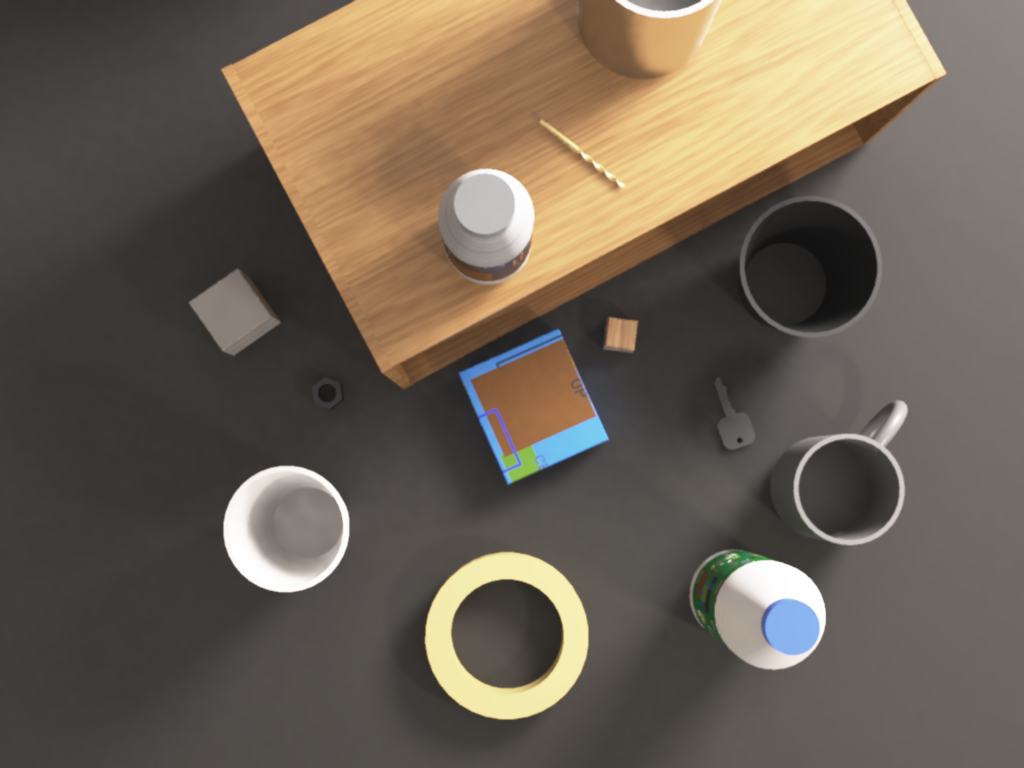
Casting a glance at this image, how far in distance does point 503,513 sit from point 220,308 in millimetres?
234

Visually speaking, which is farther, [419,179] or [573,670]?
[573,670]

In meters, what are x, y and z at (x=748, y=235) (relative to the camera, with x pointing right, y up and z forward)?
(0.149, 0.093, 0.878)

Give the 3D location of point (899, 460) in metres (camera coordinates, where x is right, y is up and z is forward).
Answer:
(0.265, -0.052, 0.957)

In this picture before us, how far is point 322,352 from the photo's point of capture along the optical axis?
37.80 inches

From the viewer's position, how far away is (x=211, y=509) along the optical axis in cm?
95.4

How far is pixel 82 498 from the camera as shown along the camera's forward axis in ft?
3.129

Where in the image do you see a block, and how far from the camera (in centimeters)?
(620, 335), 94.1 centimeters

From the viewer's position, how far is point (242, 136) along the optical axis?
3.179ft

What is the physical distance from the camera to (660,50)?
0.747 metres

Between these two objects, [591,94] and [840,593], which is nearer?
[591,94]

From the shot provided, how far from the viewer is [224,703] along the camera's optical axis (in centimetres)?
94.6

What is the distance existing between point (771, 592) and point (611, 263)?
274mm

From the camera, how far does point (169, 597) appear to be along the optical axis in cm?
95.0

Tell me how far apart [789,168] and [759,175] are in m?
0.021

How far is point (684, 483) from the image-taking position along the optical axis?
3.136 feet

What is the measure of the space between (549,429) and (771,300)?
179 millimetres
